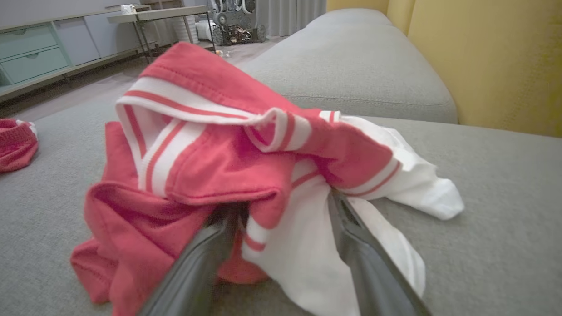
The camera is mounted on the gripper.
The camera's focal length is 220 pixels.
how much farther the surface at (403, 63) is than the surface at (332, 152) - 18.7in
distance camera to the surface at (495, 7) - 16.5in
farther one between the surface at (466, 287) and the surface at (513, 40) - the surface at (513, 40)
